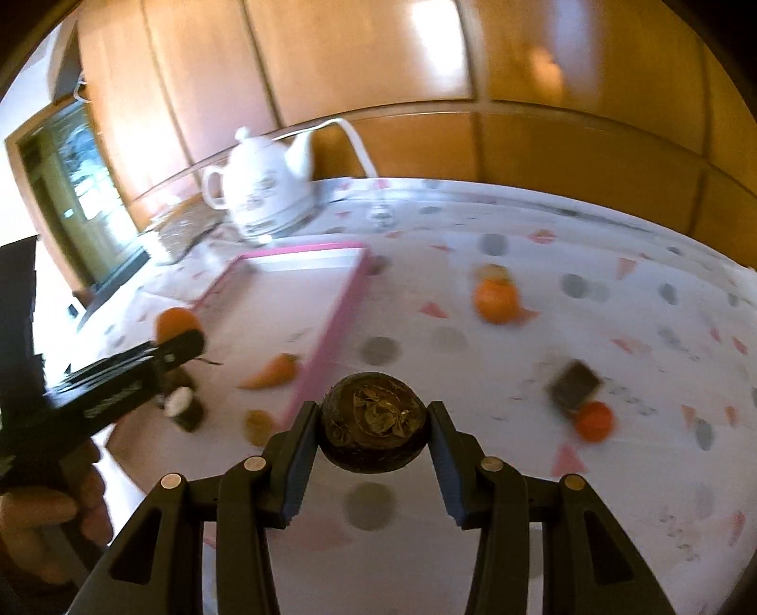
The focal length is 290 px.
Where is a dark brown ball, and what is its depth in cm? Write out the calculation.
Position in the image: (374, 426)
Endpoints: (319, 422), (429, 422)
Size in pixels = 429 - 319 = 110 px
Physical size ≈ 4.2 cm
Distance = focal length × physical size / size in pixels = 290 × 4.2 / 110 = 11.1 cm
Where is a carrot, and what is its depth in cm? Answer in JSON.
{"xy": [282, 368], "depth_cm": 21.6}
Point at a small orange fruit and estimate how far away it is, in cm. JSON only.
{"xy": [595, 419], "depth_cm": 13.8}
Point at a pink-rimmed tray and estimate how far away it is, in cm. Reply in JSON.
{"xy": [293, 300], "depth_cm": 29.9}
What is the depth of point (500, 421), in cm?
17.4
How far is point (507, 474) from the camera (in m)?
0.069
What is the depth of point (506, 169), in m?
0.359
